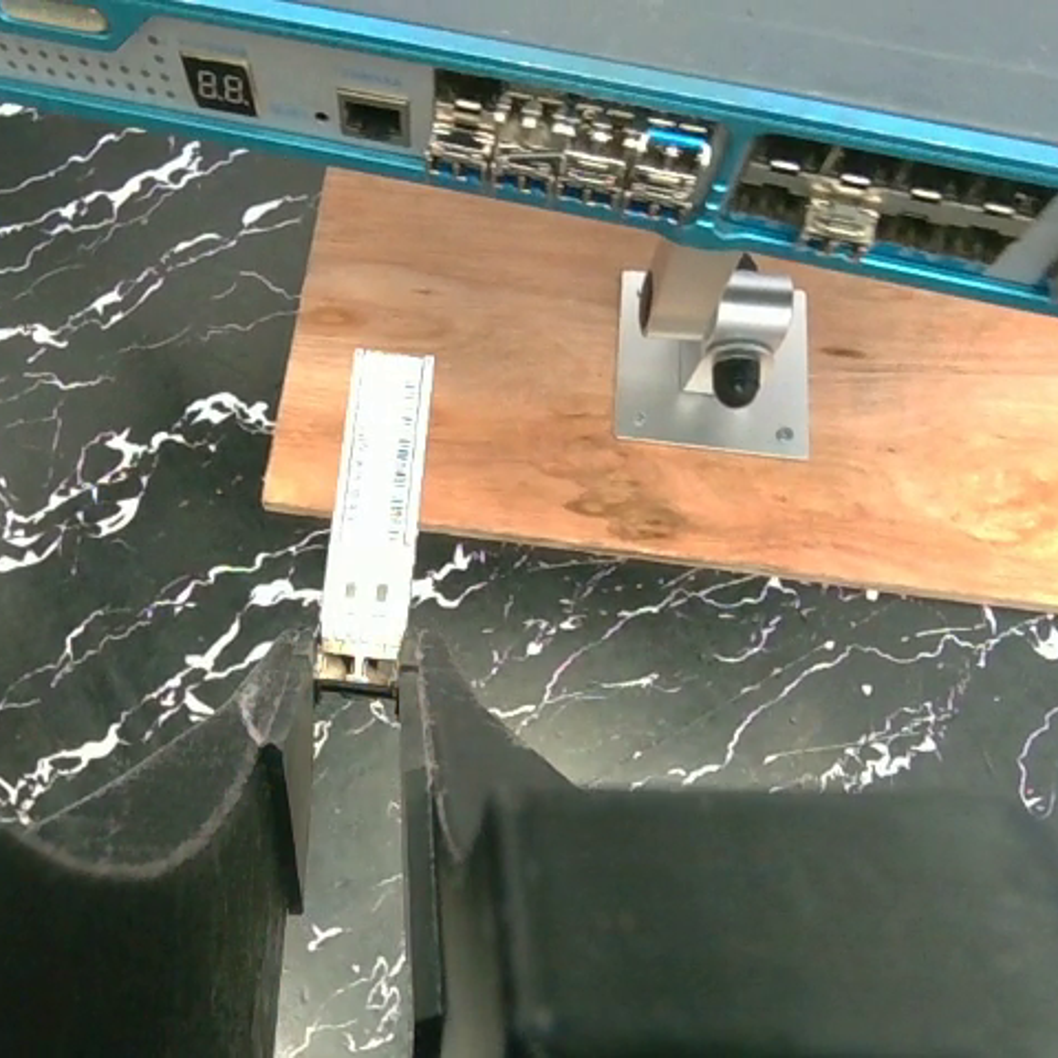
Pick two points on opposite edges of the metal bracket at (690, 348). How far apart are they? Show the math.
Actual span: about 9.8 cm
Endpoints: (618, 345), (805, 354)
Apparent span = sqrt((805 - 618)^2 + (354 - 345)^2) = 187 px
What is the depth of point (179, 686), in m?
0.457
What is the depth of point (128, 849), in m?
0.067
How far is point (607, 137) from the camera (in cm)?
19.1
